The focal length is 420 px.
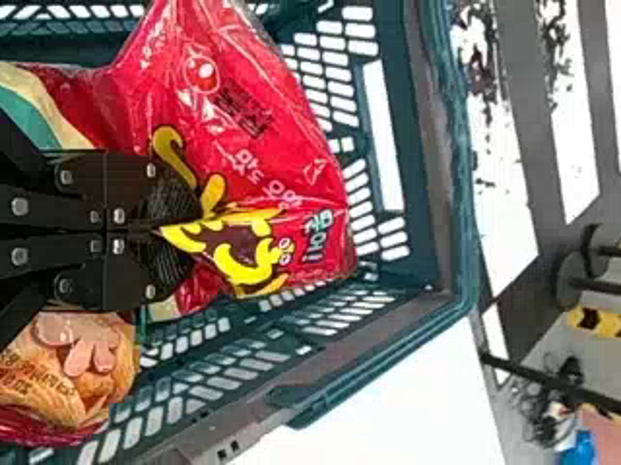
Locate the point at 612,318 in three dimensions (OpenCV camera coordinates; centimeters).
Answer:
(154.1, 44.2, 204.8)

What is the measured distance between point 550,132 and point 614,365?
1298 millimetres

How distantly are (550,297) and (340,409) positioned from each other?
83.21 inches

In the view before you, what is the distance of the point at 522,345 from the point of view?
2010mm

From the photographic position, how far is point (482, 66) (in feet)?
5.32

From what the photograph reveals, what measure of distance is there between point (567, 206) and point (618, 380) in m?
0.99

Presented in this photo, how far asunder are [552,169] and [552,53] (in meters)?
0.55

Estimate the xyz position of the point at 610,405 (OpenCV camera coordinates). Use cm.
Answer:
(103.0, 59.7, 137.7)

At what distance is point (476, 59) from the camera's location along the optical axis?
159.8 cm

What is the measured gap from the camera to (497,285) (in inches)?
72.27

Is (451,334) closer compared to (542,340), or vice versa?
(451,334)

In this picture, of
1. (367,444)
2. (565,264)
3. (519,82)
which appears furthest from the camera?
(565,264)

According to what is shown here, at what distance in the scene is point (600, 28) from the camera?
7.047 ft

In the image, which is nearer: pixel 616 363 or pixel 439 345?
pixel 439 345

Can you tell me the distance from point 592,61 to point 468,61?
108.0 centimetres

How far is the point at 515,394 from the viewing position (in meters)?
2.00

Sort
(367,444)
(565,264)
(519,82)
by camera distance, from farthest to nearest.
(565,264)
(519,82)
(367,444)

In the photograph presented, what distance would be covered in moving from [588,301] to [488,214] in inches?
40.04

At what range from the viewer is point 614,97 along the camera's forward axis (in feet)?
7.61

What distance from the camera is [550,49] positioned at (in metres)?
1.89

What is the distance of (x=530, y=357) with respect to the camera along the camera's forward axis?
205.8cm

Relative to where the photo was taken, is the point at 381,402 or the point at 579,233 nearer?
the point at 381,402

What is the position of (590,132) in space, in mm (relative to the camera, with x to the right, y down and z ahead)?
(1536, -548, 2200)
